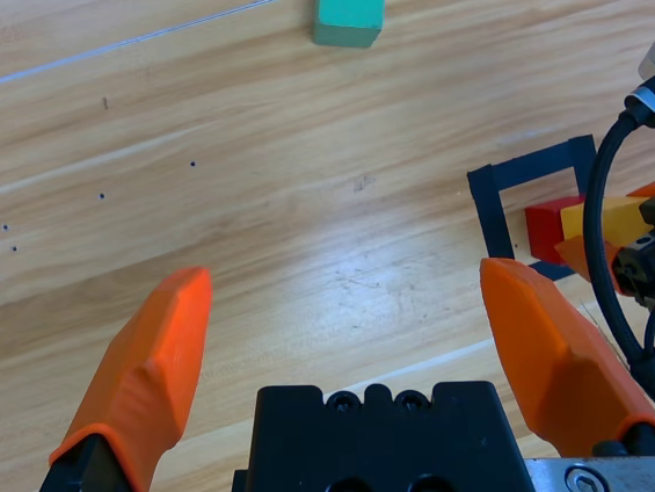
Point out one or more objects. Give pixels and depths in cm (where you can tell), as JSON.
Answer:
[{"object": "red cube", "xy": [552, 231], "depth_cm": 32.2}, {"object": "green cube", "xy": [351, 7], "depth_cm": 28.0}, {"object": "yellow cube", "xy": [609, 218]}]

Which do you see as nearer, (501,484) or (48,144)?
(501,484)

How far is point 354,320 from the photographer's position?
346 millimetres

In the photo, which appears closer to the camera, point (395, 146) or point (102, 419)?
point (102, 419)

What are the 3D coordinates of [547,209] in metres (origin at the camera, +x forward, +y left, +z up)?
(0.322, -0.155, 0.026)

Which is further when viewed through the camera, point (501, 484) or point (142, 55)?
point (142, 55)

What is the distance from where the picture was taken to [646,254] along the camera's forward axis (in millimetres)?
230

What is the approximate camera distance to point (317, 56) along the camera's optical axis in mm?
320

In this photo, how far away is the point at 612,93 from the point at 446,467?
1.234 ft

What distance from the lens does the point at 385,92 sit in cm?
32.8

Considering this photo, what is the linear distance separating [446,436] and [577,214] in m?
0.27

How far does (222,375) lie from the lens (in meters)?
0.34

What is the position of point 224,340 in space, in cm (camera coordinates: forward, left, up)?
(33.6, 7.7, -7.0)

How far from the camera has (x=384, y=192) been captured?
0.34 m

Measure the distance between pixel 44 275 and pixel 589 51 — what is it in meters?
0.43

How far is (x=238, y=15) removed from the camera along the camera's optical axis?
1.021 ft

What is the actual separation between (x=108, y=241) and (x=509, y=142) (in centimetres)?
30.1

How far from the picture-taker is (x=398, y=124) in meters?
0.33
